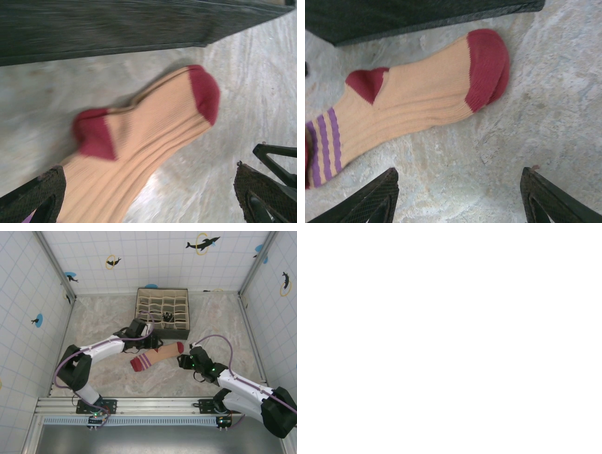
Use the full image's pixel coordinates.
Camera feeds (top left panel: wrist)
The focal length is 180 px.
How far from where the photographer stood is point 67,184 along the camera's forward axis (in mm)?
143

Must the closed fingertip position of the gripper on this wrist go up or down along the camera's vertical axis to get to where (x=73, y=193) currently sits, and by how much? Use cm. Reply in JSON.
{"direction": "down", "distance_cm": 3.3}

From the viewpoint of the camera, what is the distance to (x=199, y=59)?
24.8 centimetres

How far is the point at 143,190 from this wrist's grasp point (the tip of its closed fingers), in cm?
11.3

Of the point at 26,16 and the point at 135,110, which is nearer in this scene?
the point at 26,16

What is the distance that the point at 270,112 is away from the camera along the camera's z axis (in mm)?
353

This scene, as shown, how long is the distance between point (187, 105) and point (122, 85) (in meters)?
0.085

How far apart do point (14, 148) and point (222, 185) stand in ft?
0.860

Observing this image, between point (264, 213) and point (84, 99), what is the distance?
15.1cm

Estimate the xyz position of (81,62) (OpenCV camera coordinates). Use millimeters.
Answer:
(-60, -46, 165)

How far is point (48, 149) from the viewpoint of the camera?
14.9 cm

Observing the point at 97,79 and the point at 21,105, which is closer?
the point at 21,105

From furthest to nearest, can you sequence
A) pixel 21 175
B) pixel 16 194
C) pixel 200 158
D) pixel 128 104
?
pixel 200 158 > pixel 128 104 > pixel 21 175 > pixel 16 194

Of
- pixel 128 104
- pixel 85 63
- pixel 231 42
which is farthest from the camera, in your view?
pixel 231 42

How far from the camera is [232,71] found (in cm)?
28.9

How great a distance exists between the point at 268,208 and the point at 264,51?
363 mm

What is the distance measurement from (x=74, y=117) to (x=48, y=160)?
0.134 ft

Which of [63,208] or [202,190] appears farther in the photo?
[202,190]

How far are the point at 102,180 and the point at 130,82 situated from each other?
0.324ft

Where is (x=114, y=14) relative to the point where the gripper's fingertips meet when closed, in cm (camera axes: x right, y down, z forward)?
(-1.9, -8.5, 0.1)

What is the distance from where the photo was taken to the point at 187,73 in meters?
0.214

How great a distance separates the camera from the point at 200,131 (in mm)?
224

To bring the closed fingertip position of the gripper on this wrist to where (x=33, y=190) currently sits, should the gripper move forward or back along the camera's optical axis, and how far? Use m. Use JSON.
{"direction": "back", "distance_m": 0.025}

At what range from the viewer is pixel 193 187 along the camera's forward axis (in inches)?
9.33

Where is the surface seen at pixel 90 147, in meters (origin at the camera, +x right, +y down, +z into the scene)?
(-0.044, 0.027, 0.140)

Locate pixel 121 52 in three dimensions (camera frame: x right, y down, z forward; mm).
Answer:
(-27, -61, 185)

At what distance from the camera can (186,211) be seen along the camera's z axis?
22.9cm
